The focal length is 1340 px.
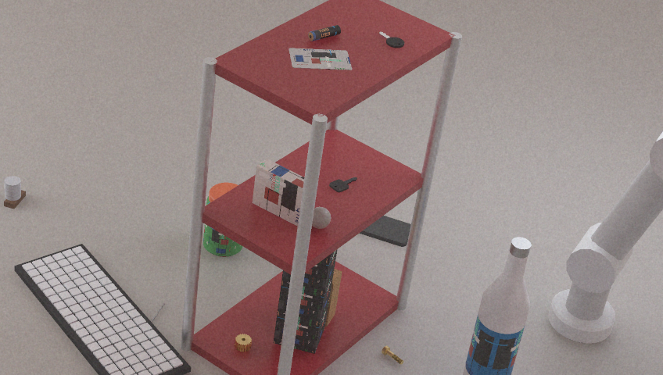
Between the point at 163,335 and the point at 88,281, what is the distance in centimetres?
17.0

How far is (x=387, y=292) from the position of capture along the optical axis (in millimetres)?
2344

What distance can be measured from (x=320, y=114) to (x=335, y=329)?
0.561m

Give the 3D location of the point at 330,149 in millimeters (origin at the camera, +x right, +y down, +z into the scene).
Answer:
(-2, -63, 2210)

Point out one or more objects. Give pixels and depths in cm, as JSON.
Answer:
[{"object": "key", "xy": [392, 41], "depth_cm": 198.3}, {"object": "battery", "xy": [324, 33], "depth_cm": 196.0}]

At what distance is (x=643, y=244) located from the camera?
8.474 feet

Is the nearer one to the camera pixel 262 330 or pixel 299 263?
pixel 299 263

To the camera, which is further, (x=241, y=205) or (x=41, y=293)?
(x=41, y=293)

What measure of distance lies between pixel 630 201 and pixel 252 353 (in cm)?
66.0

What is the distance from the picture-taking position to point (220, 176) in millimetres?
2591

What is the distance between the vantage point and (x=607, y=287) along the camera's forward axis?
2.245 meters

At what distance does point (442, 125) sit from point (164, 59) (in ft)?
3.228

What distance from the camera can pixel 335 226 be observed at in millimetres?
2041

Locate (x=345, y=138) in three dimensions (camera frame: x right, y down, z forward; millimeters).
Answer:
(23, -82, 2242)

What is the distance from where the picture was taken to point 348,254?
2445mm

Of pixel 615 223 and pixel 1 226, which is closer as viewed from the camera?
pixel 615 223

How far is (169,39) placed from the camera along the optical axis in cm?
299.1

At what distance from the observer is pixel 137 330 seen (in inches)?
86.04
